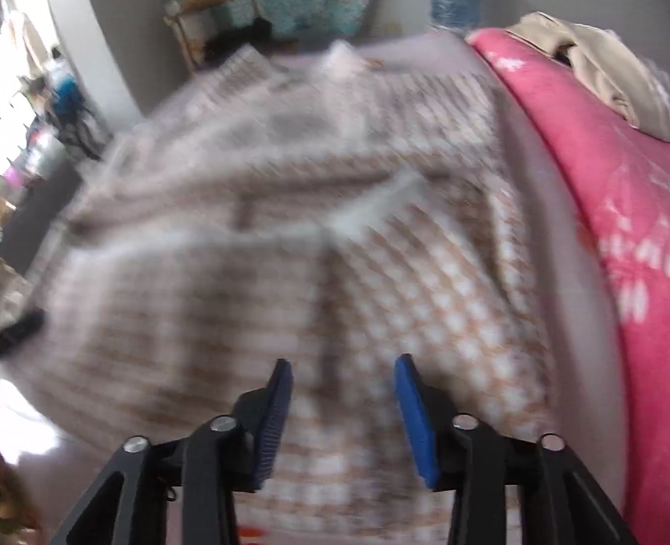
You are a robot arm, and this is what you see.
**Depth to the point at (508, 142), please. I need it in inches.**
around 8.2 in

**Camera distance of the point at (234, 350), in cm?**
around 14.4 cm

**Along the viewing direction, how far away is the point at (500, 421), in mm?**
around 102 mm

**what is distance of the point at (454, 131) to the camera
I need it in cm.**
around 20.8 cm

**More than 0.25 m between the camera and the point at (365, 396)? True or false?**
false

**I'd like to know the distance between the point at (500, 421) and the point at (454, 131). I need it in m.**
around 0.204 m

